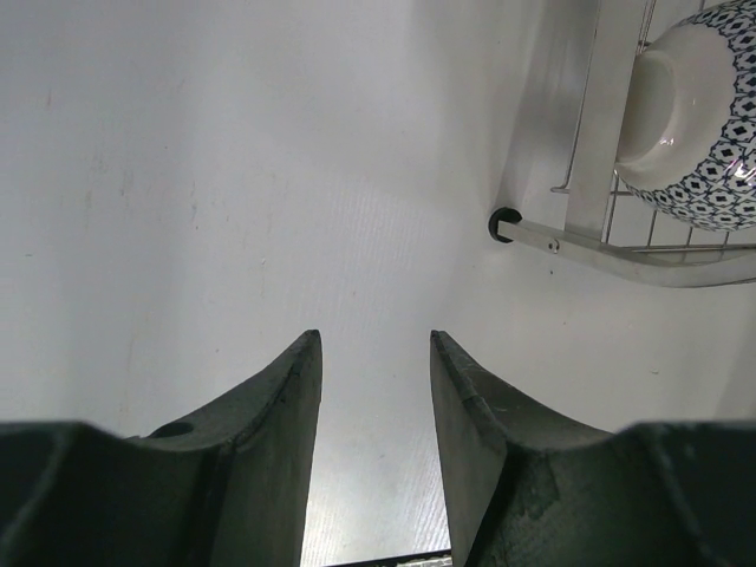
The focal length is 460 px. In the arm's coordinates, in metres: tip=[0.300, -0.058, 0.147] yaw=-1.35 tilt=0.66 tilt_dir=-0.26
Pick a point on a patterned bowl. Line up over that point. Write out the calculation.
Patterned bowl: at (686, 152)
Going straight down, the gripper lands at: (299, 252)
Gap right in the image ~ 0.159 m
Gap up in the image ~ 0.056 m
Image right, in the arm's axes = (cos(yaw), sin(yaw)) = (cos(-1.35), sin(-1.35)) = (0.219, -0.976)
Image up, in the arm's axes = (-sin(yaw), cos(yaw)) = (0.976, 0.219)
Move = gap right * image right + gap up * image up = 0.159 * (0.219, -0.976) + 0.056 * (0.976, 0.219) = (0.089, -0.143) m
New position = tip + move = (0.300, -0.058) + (0.089, -0.143) = (0.389, -0.201) m
Distance to move = sqrt(0.089**2 + (-0.143)**2) = 0.168 m
Already lined up (within 0.02 m)? 0.168 >= 0.02, so no
